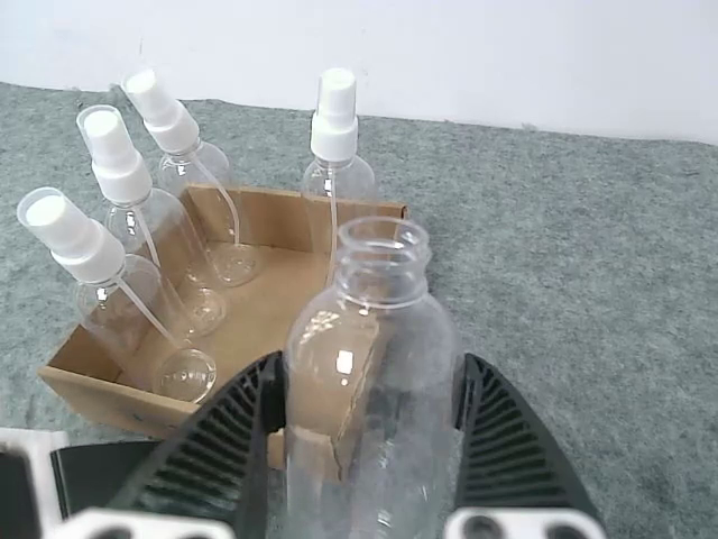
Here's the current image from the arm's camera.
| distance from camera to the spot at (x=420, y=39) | 43 cm |
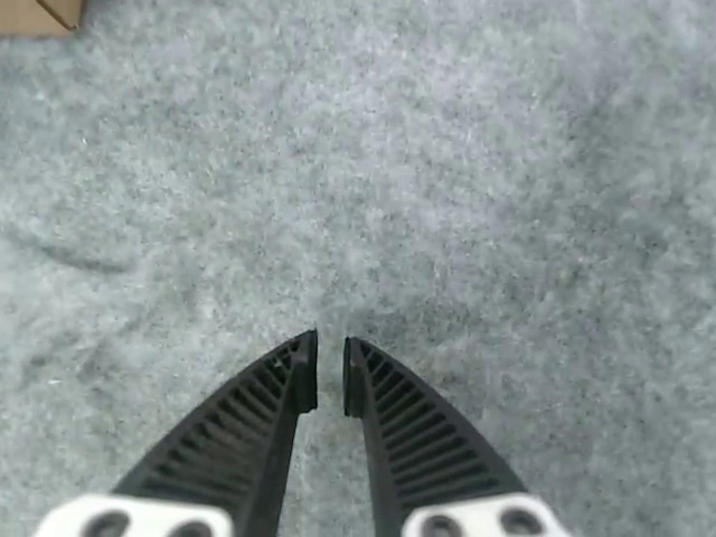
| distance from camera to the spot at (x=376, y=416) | 10 cm |
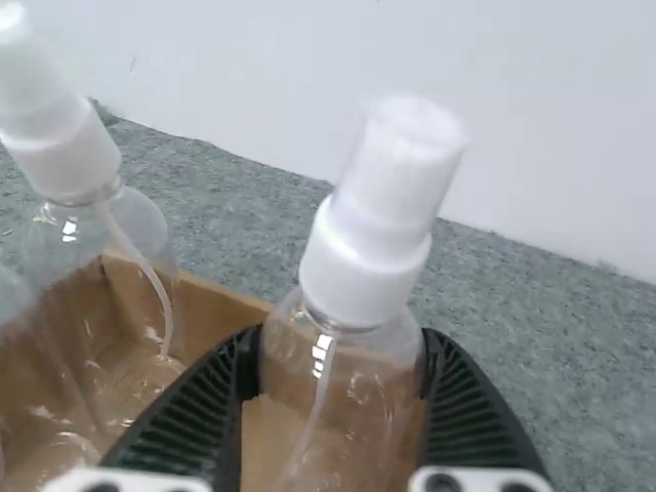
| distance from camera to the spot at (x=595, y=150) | 27 cm |
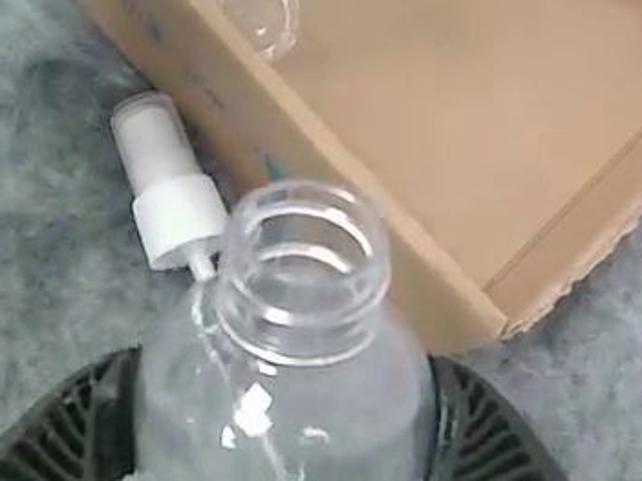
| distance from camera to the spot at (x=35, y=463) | 10 cm |
